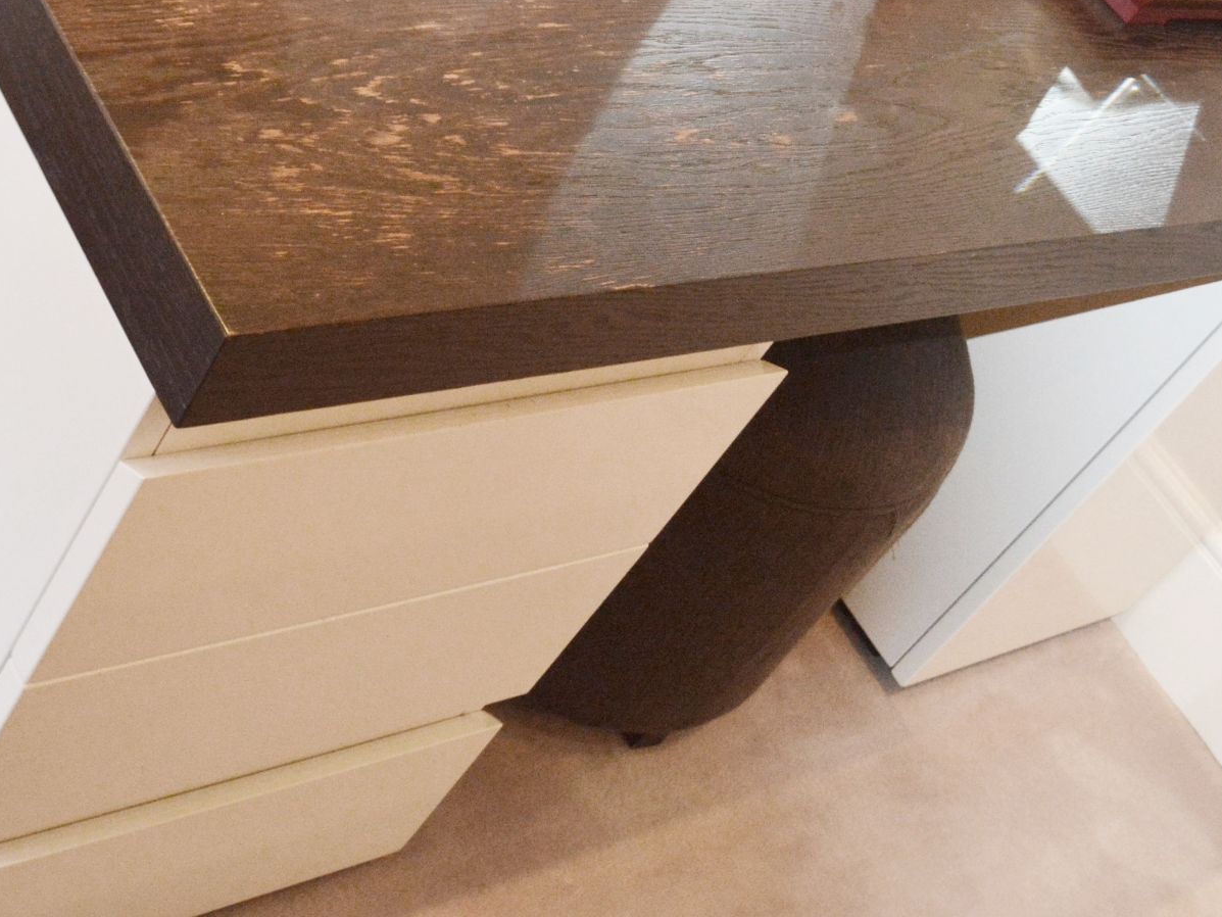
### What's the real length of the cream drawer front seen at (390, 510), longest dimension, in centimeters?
approx. 33.9 centimeters

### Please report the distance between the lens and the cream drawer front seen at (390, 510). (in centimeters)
approx. 108.9 centimeters

